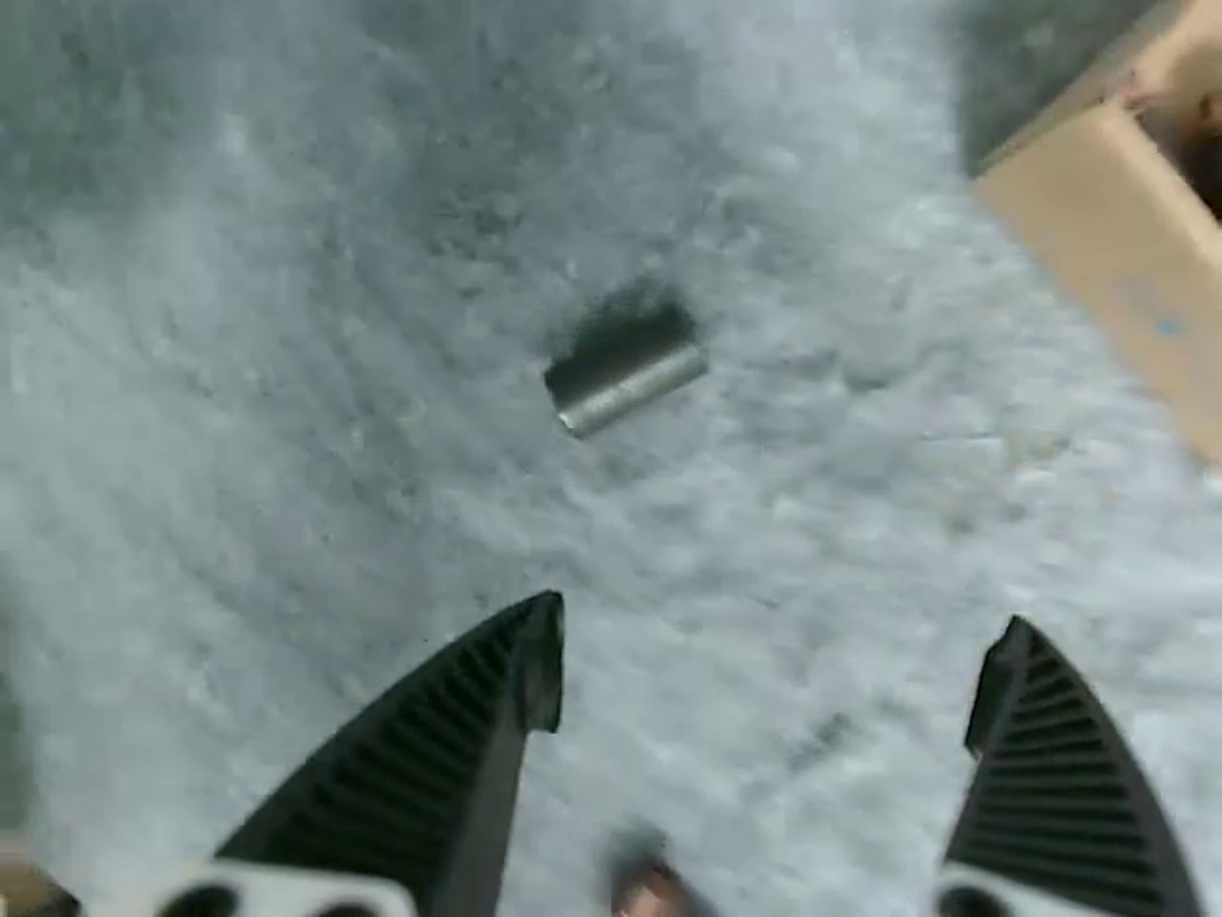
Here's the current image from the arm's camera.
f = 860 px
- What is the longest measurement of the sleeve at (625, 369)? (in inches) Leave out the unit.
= 1.5
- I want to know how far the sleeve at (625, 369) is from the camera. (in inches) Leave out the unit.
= 7.5
